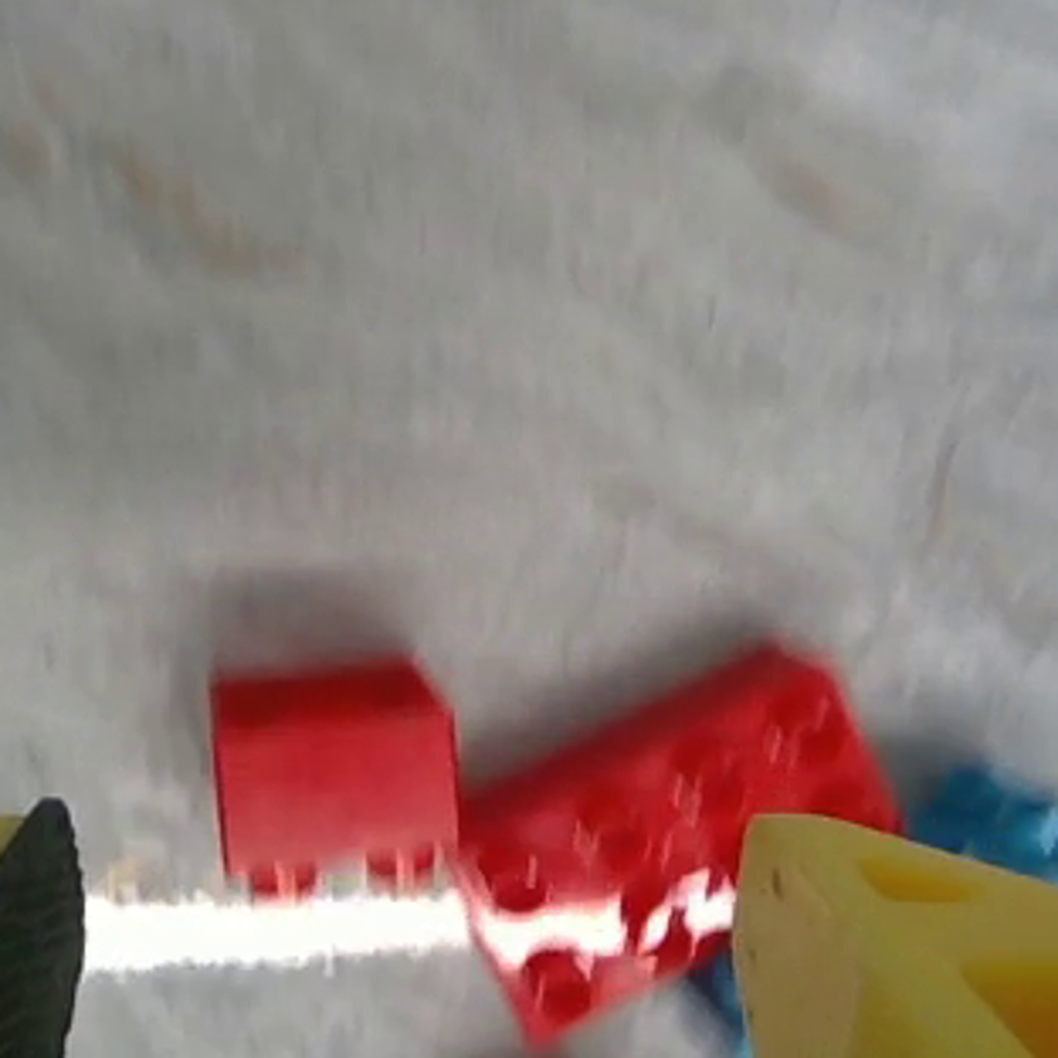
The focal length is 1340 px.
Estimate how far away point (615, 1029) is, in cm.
20.9
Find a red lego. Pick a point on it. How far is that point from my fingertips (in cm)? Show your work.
Where the fingertips would meet: pixel (397, 889), depth ≈ 9.3 cm
Red lego: pixel (601, 859), depth ≈ 18.7 cm
Forward = object depth - fingertip depth = 18.7 - 9.3 = 9.4 cm
Right of the fingertips ≈ 3.0 cm
Down from the fingertips ≈ 3.1 cm
Distance = sqrt(forward^2 + right^2 + down^2) = sqrt(9.4^2 + 3.0^2 + 3.1^2) = 10.3 cm
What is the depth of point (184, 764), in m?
0.20
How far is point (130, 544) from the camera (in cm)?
19.9
